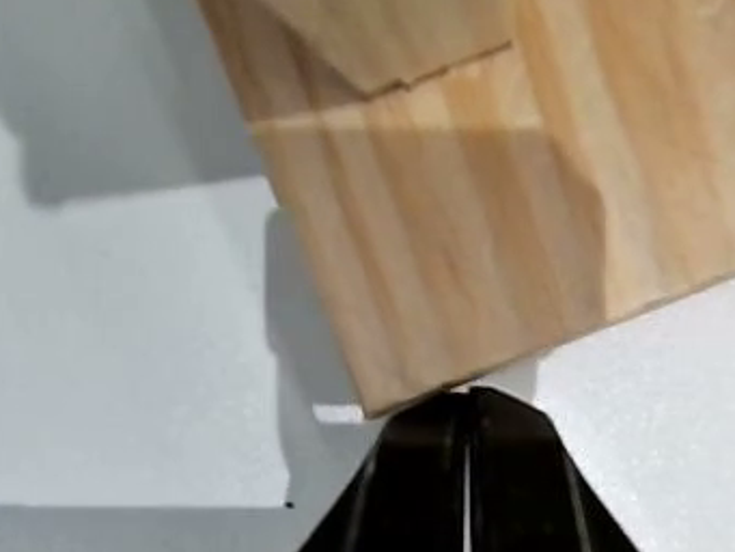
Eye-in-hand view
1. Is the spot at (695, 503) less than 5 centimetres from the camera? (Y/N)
N
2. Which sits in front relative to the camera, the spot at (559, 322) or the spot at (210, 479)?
Of the two, the spot at (559, 322) and the spot at (210, 479), the one nearest the camera is the spot at (559, 322).
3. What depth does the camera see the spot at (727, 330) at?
Measured from the camera, the spot at (727, 330) is 10.4 centimetres away.
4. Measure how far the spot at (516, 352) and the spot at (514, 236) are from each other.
Measured point to point, the spot at (516, 352) and the spot at (514, 236) are 1.7 centimetres apart.
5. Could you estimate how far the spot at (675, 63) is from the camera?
From the viewpoint of this photo, the spot at (675, 63) is 9.3 centimetres away.
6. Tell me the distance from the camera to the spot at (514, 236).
The z-distance from the camera to the spot at (514, 236) is 9.4 centimetres.
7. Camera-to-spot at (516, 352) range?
Relative to the camera, the spot at (516, 352) sits at a depth of 9.4 centimetres.
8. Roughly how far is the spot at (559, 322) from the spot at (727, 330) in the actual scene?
Going straight from the spot at (559, 322) to the spot at (727, 330) covers 3.5 centimetres.
